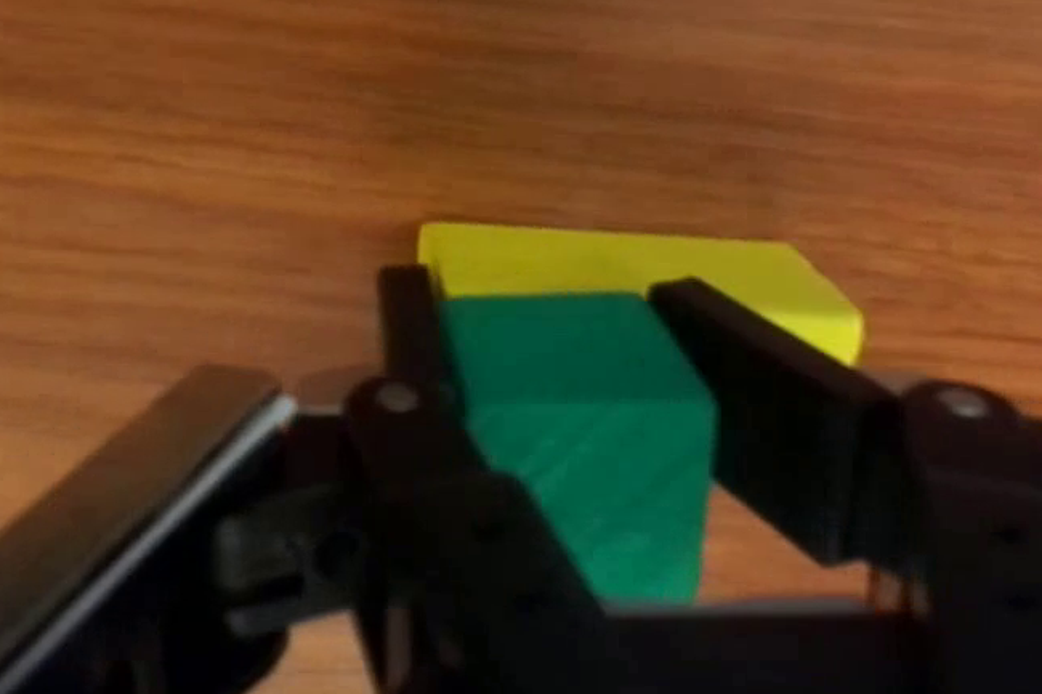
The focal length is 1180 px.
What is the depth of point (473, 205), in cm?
19.0
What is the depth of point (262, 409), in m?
0.124
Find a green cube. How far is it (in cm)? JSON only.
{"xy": [593, 414], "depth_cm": 13.9}
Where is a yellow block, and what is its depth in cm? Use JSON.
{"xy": [494, 262], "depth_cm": 18.0}
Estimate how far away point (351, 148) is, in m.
0.186
